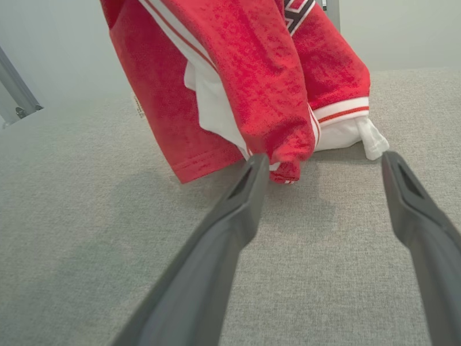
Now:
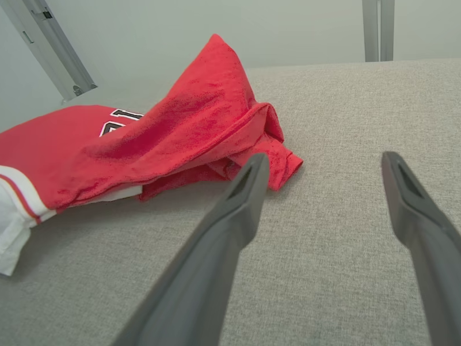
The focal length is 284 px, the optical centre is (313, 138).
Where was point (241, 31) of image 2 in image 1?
hidden
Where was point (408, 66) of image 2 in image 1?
hidden
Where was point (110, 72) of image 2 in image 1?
[56, 92]
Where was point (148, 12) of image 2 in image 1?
[96, 30]
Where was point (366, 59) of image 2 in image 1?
hidden
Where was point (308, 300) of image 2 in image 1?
[249, 290]
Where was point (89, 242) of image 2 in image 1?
[39, 261]
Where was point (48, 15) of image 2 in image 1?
out of view
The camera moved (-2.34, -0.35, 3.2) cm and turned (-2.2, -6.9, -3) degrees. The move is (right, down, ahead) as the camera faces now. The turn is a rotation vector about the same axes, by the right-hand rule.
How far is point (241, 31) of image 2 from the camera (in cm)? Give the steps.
Match in image 1: hidden, so can't triangulate
Depth by eye ~ 79.9 cm
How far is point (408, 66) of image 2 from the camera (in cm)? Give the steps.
Match in image 1: hidden, so can't triangulate
Depth by eye ~ 42.7 cm
